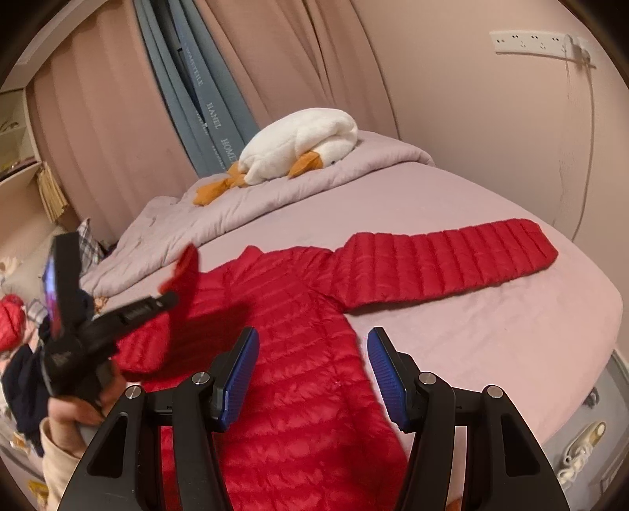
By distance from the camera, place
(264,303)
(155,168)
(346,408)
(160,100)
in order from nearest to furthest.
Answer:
(346,408) → (264,303) → (160,100) → (155,168)

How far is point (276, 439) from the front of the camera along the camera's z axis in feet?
0.727

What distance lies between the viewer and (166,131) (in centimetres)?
107.5

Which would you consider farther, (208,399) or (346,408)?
(346,408)

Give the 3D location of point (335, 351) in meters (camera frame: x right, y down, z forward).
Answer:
(0.026, 0.099, 0.288)

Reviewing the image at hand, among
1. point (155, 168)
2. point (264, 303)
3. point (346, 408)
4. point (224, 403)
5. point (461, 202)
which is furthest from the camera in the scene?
point (155, 168)

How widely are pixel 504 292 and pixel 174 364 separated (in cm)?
54.6

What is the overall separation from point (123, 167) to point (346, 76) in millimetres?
1528

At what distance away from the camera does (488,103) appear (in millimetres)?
598

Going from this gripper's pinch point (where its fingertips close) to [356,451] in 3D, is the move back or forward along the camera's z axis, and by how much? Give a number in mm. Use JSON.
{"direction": "forward", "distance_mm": 62}

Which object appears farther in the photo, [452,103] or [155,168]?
[155,168]

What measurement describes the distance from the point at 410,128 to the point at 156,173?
5.346ft

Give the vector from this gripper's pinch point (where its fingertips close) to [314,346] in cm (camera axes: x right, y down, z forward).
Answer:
(-0.1, 6.2, 17.6)

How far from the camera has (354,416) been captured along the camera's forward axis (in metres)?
0.223

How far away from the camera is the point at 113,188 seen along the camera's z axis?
114.6 cm

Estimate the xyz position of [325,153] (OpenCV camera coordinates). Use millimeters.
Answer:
(42, -413, 783)

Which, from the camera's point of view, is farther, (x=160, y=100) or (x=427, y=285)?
(x=160, y=100)

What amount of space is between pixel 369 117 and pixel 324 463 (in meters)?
1.653

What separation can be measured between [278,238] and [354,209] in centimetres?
21.1

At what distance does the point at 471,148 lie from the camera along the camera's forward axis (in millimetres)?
847

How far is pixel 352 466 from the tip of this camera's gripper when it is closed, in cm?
16.8

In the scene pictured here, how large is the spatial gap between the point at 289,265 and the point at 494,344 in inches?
14.64

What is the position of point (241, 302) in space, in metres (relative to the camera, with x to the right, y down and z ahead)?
(-0.135, 0.060, 0.439)

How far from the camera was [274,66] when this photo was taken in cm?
102.3

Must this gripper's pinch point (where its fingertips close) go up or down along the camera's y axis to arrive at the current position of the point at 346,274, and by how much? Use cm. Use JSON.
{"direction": "up", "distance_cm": 3.1}

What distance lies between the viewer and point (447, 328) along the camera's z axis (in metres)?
0.278

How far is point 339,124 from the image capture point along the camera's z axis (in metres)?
0.743
